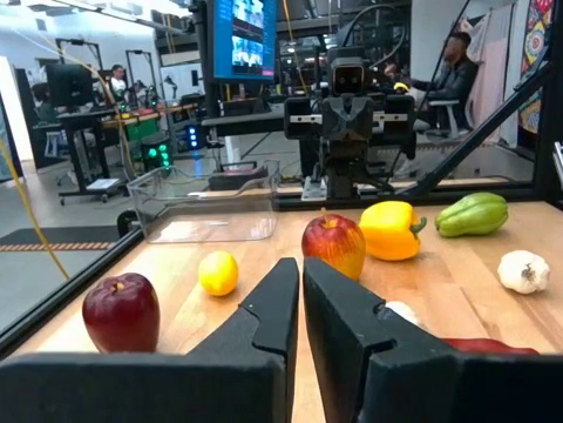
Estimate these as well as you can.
1. Which sits closer to the frame's right border: the apple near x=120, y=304 or the lemon?
The lemon
2. A robot computes the horizontal offset from the lemon to the apple in image pixels, with x increasing rightward. Is that offset positive or negative?
Negative
